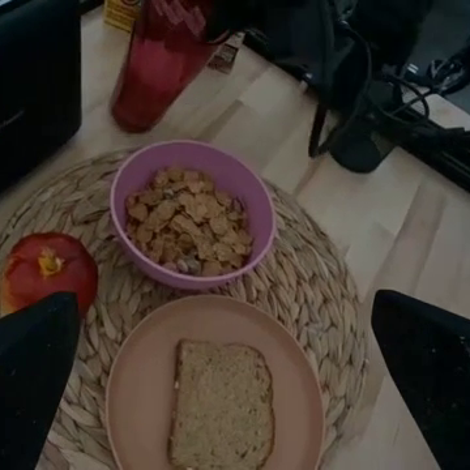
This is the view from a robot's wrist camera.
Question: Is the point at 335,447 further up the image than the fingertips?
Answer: No.

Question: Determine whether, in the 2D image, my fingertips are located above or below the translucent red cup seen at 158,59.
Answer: The fingertips appear below the translucent red cup seen at 158,59 in the 2D image.

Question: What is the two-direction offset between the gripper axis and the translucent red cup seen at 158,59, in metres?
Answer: Go 0.049 metres left and 0.080 metres up.

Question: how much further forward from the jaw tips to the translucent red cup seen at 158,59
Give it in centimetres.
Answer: Close to 36.2 centimetres.

